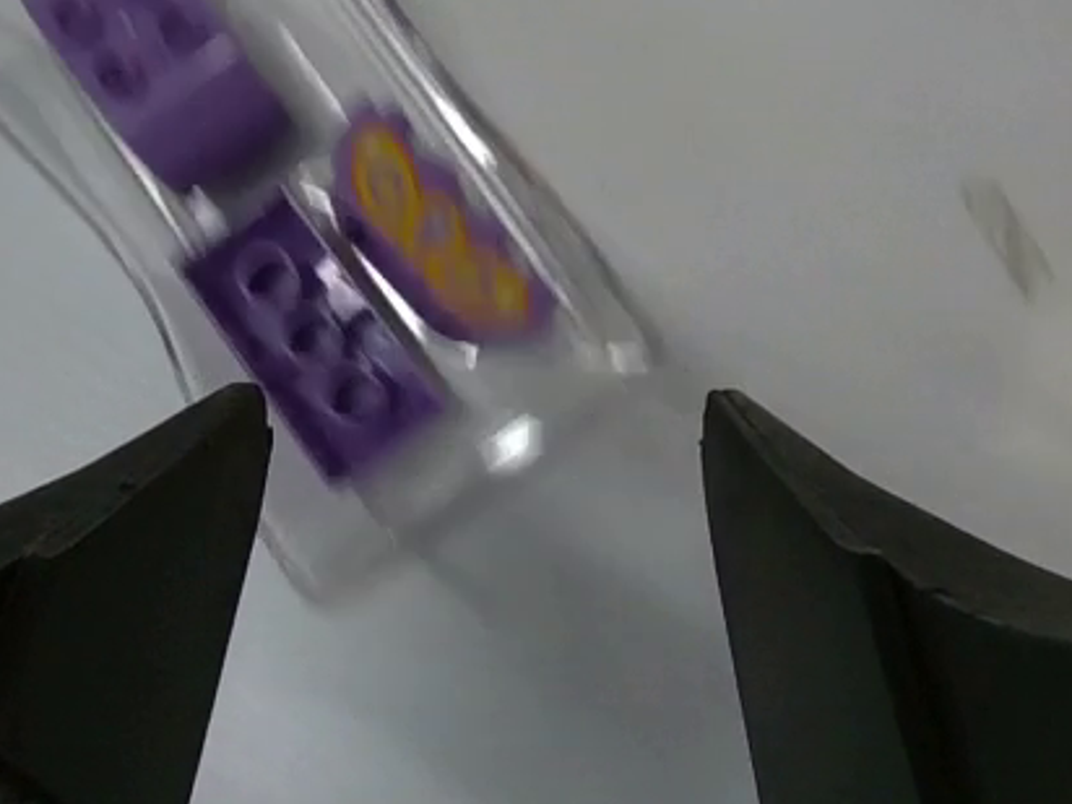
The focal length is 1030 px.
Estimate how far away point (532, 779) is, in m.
0.241
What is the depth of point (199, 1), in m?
0.217
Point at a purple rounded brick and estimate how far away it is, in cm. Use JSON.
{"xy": [170, 79], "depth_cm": 21.5}
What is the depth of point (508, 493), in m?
0.246
